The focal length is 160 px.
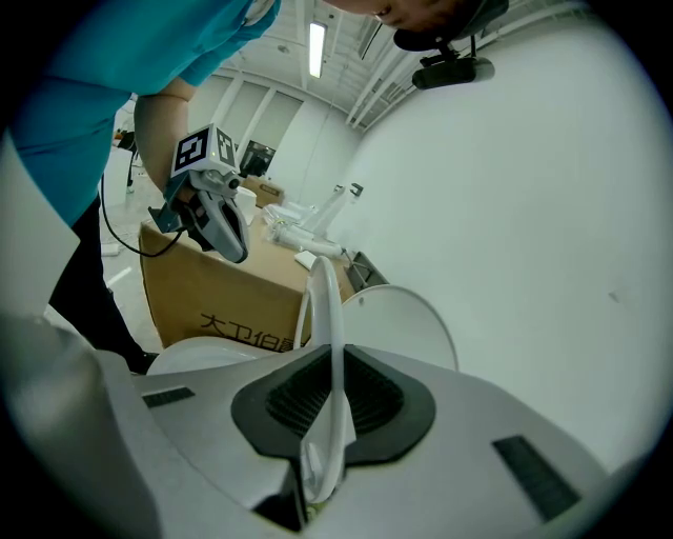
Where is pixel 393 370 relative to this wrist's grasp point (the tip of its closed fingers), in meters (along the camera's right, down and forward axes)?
(0.036, 0.001, -0.036)

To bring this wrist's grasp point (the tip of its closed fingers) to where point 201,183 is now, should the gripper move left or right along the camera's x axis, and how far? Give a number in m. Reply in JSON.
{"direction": "left", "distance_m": 0.170}

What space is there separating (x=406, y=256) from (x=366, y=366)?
0.60m

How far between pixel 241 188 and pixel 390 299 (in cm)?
72.1

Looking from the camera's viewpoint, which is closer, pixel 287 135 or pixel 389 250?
pixel 389 250

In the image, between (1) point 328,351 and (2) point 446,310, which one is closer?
(1) point 328,351

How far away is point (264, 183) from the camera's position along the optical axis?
2846 millimetres

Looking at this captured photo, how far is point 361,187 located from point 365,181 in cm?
11.1

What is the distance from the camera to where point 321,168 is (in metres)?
3.21

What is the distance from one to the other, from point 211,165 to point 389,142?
1802mm

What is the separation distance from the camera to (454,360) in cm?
14.5

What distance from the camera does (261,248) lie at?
479 mm

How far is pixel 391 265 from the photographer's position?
2.223 feet

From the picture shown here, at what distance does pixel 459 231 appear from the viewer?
1.388 feet

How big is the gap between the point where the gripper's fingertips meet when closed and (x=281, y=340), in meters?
0.44

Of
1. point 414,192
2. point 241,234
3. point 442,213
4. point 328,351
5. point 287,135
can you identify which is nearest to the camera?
point 328,351

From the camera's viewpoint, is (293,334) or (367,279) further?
(367,279)

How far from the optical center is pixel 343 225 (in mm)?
1609

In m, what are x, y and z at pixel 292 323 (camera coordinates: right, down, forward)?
(-0.130, 0.164, 0.431)

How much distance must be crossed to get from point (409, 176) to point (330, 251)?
645mm

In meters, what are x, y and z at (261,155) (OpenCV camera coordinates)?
(-1.853, -2.680, 3.133)

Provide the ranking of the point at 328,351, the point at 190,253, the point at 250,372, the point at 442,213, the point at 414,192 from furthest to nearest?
the point at 414,192 > the point at 442,213 > the point at 190,253 > the point at 328,351 > the point at 250,372

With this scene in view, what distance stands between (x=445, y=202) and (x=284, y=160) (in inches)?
145.78

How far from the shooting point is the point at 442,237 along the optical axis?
0.48m

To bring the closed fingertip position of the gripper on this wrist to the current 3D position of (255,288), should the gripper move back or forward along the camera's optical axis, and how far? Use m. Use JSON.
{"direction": "forward", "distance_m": 0.254}

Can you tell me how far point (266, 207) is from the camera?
2.396 feet

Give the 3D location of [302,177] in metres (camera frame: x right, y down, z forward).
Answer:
(-0.808, -2.003, 3.240)
